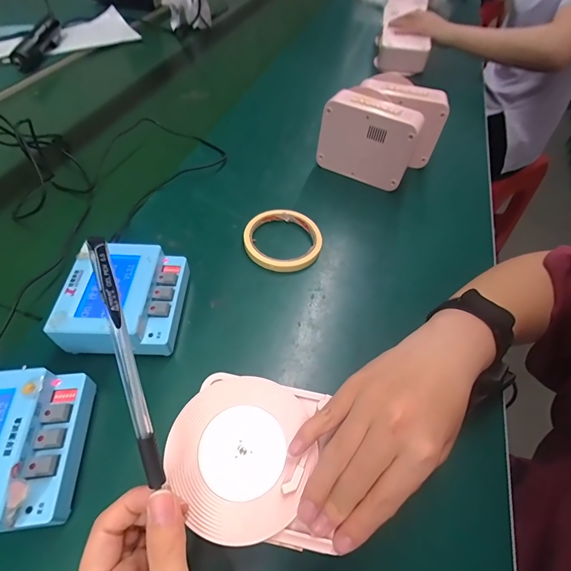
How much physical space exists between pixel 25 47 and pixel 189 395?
77.7 cm

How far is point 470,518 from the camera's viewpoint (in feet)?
0.817

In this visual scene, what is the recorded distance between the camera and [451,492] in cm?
25.7

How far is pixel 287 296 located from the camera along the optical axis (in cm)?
36.4

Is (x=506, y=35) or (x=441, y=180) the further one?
(x=506, y=35)

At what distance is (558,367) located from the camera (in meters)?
0.317

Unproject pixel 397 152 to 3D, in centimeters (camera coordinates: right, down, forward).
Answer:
(14.4, -17.1, 43.4)

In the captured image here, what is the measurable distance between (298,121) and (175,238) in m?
0.319

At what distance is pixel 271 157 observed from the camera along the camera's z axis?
0.525m

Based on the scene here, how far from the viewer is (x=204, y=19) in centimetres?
85.7

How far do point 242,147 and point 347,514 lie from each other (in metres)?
0.488

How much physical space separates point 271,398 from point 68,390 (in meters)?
0.163

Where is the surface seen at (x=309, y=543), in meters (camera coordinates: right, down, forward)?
(0.015, 0.158, 0.207)

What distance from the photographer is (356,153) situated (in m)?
0.460

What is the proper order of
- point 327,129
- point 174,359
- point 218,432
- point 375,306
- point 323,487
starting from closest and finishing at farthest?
point 323,487 → point 218,432 → point 174,359 → point 375,306 → point 327,129

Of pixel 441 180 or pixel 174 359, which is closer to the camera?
pixel 174 359

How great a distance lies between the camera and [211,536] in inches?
7.93

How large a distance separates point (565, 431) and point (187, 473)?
313mm

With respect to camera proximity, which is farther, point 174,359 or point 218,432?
point 174,359

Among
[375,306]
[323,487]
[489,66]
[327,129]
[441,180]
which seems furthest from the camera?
[489,66]

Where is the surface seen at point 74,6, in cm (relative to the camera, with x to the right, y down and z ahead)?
(-62.5, -82.7, 99.8)

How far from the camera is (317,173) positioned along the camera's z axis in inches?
20.03

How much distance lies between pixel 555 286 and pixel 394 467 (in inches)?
9.27
